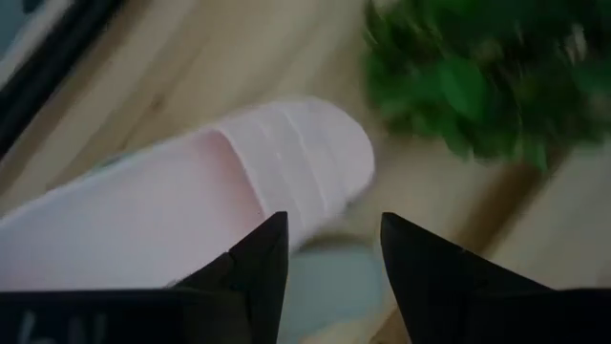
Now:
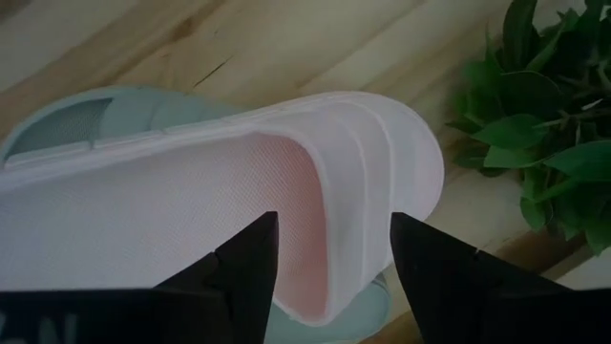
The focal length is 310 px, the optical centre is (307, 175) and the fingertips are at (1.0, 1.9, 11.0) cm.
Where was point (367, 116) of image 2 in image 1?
[276, 110]
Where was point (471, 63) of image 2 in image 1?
[366, 53]
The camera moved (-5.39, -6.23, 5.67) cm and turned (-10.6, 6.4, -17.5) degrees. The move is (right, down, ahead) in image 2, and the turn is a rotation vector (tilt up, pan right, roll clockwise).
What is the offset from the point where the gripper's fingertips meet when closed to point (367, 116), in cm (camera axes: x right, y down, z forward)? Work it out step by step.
In image 1: (276, 110)
Lens distortion: small
Corrected for the turn = (276, 110) rotated by (10.6, -6.4, 17.5) degrees = (270, 34)
Parallax in x = 270 - 367 = -97 px
Pixels from centre = 270 - 307 = -37 px
Depth = (focal length × move right - pixels from centre × move ahead) / parallax = (310 × (-5.39) - (-37) × 5.67) / (-97) = (-1670.9 - (-209.79)) / (-97) = -1461.11 / (-97) = 15.1 cm
Right of the camera = (x - centre x) × depth / focal length = (367 - 307) × 15.1 / 310 = 2.9 cm
Down from the camera = (y - centre y) × depth / focal length = (116 - 175) × 15.1 / 310 = -2.9 cm
From the fingertips = (right, down, depth) - fingertips = (2.9, -2.9, 15.1) - (1.0, 1.9, 11.0) = (1.9, -4.8, 4.1) cm
Is that point where the fingertips would close? no
